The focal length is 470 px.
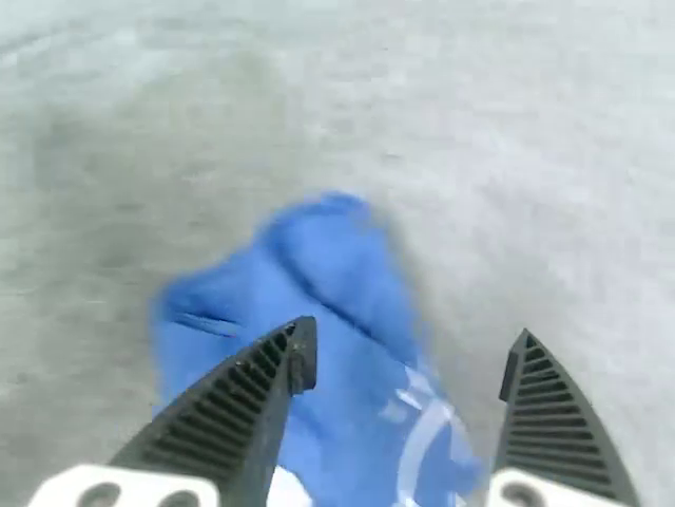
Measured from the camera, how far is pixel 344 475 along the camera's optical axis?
9.03 inches

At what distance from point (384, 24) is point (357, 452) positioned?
205mm

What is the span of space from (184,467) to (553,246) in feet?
0.740

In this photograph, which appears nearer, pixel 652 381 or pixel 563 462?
pixel 563 462

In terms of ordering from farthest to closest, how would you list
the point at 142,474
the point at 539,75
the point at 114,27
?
1. the point at 539,75
2. the point at 114,27
3. the point at 142,474

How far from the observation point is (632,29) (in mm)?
255

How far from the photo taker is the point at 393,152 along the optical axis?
0.233m

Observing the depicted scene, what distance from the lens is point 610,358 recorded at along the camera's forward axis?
266 mm

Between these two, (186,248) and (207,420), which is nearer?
(207,420)

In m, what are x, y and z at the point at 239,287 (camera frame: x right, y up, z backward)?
(-0.050, -0.016, -0.220)

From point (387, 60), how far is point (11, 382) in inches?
8.74

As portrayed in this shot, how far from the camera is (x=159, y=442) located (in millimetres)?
83

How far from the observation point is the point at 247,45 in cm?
21.5

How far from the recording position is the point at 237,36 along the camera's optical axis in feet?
0.701

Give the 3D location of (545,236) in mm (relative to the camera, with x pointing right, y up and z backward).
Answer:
(105, 9, -253)

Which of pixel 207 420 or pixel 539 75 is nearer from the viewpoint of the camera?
pixel 207 420

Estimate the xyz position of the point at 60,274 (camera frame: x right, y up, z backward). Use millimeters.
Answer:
(-124, -9, -206)

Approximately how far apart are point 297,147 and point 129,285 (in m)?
0.098

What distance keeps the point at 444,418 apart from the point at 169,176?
177mm

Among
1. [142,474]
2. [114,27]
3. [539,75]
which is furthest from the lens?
[539,75]

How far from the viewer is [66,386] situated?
0.209 meters

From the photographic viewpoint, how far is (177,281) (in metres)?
0.216

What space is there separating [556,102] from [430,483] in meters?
0.204
